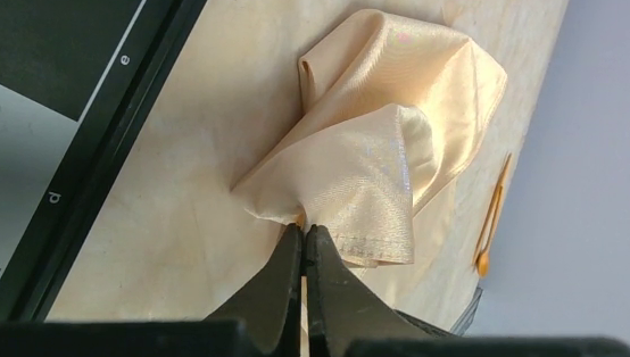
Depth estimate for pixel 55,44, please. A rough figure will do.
4 in
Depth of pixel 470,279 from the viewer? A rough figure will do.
32 in
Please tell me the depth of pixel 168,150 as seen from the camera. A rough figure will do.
6 in
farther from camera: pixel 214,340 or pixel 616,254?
pixel 616,254
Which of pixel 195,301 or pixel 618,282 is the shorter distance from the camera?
pixel 195,301
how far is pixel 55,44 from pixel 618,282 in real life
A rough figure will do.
37 in
